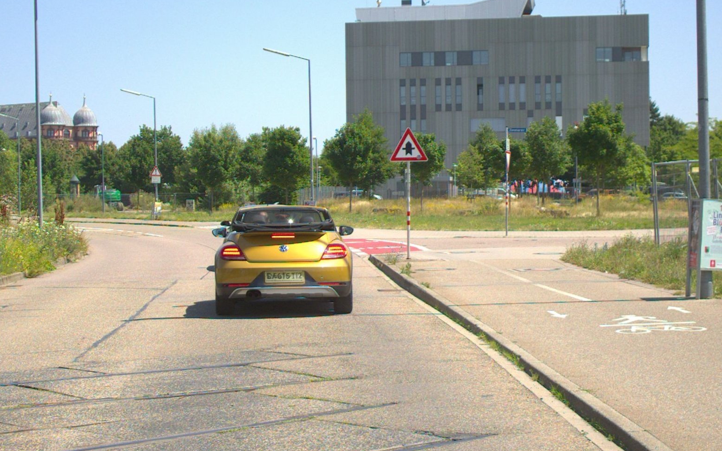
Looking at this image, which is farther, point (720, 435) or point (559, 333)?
point (559, 333)

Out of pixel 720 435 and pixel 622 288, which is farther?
pixel 622 288

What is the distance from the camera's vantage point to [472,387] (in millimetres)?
12879

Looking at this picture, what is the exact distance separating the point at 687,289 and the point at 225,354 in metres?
8.83

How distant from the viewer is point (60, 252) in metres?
35.6

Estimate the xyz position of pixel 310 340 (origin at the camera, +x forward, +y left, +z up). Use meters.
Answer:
(17.08, 0.54, -1.23)

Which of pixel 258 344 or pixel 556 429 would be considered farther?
pixel 258 344

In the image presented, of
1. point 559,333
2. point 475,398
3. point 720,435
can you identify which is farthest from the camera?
point 559,333

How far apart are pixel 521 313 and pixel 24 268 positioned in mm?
16387

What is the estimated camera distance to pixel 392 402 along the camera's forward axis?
39.4 feet

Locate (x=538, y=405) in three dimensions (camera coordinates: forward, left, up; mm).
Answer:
(11634, -1289, -1302)

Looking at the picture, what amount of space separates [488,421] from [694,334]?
560 cm

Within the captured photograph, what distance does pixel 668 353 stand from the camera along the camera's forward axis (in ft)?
47.5

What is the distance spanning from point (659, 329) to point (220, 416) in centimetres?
662

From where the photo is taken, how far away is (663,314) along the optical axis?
18.5 meters

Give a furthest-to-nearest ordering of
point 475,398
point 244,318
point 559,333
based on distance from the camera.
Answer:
point 244,318 > point 559,333 > point 475,398

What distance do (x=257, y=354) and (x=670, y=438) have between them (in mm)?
7010

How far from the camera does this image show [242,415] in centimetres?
1138

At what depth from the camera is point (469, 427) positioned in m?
10.6

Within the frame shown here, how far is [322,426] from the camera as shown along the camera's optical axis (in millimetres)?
10821

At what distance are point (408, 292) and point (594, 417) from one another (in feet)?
49.7

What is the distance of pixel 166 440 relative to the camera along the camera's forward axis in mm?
10353

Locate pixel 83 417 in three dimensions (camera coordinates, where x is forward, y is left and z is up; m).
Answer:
(11.26, 1.97, -1.35)
